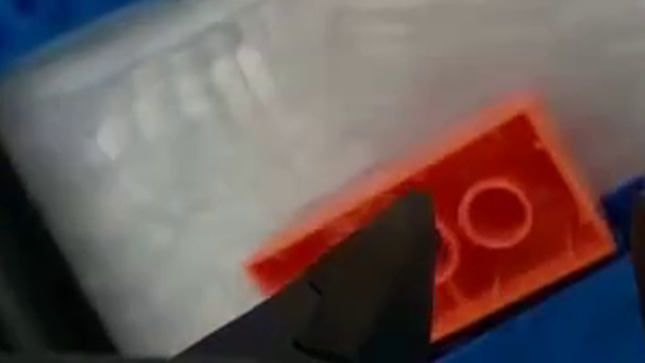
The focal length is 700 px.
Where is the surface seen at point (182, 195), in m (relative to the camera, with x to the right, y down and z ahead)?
(-0.031, 0.003, 0.169)

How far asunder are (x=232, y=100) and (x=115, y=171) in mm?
35

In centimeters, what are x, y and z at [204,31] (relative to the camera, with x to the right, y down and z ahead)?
(-2.5, -3.2, 15.3)

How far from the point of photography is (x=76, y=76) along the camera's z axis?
0.165 metres

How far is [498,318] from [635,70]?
56 millimetres

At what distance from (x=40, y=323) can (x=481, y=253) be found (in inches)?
4.09

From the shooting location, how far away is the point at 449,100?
143 millimetres

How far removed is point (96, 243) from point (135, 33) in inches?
2.04

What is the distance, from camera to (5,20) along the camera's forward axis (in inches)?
5.64

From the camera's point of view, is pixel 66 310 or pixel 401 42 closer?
pixel 401 42

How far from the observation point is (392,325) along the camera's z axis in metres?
0.077

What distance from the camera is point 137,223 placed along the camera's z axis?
0.175 metres

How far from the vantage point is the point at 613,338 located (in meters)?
0.124

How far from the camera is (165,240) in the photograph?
17.5cm

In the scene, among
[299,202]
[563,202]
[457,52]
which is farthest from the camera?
[299,202]

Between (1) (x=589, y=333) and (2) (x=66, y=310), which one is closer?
(1) (x=589, y=333)

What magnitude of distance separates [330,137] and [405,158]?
17 millimetres

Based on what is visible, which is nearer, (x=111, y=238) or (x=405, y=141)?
(x=405, y=141)

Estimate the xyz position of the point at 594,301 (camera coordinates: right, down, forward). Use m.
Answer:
(0.049, 0.022, 0.122)

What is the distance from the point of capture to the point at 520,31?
0.441ft

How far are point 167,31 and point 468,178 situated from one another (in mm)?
74

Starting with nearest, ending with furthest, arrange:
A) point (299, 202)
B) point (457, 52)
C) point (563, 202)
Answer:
point (563, 202), point (457, 52), point (299, 202)

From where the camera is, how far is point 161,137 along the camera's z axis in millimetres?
166
